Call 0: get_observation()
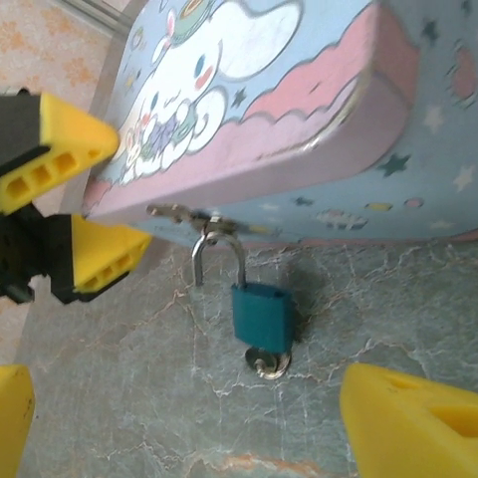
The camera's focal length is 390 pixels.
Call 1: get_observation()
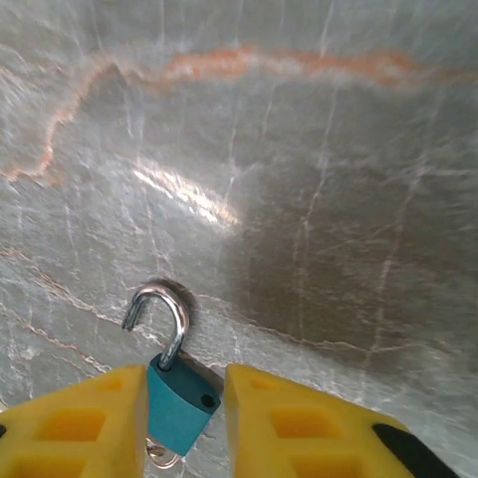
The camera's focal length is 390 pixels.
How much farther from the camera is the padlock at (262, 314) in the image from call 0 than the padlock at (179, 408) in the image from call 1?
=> 1.3 inches.
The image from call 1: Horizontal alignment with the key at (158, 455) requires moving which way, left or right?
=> Left.
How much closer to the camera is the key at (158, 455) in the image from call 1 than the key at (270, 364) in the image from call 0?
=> 0.9 inches.
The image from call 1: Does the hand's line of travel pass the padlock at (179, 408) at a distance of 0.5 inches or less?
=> No.
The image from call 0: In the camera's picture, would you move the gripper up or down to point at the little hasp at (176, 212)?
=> Up.
